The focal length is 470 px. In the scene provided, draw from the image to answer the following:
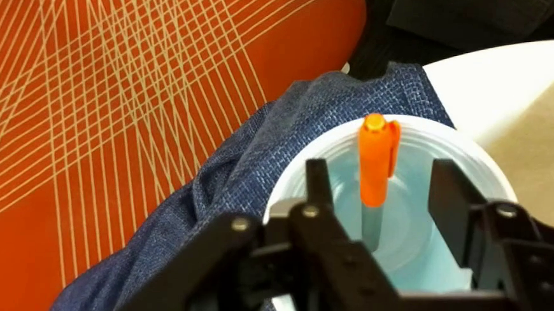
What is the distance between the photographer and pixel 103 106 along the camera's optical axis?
1.956ft

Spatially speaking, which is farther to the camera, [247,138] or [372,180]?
[247,138]

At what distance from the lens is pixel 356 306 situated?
0.276 feet

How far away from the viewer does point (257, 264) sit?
4.59 inches

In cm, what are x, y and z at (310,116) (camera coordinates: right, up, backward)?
(2.2, 2.6, -29.9)

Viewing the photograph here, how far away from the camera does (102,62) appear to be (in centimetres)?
60.0

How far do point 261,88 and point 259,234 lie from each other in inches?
18.59

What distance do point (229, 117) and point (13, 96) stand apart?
287 mm

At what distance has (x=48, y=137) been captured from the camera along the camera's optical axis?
604mm

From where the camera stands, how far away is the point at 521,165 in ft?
0.880

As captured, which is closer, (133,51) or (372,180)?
(372,180)

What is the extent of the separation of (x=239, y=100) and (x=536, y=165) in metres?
0.375

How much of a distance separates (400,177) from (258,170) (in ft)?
0.306

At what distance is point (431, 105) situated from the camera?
28.0cm

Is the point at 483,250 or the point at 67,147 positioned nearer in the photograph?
the point at 483,250

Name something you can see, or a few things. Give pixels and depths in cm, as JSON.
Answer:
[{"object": "stripy red seat", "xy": [92, 98], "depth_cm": 59.9}]

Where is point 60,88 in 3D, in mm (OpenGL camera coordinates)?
(-277, 87, -606)

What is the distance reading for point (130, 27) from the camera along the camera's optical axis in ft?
1.963
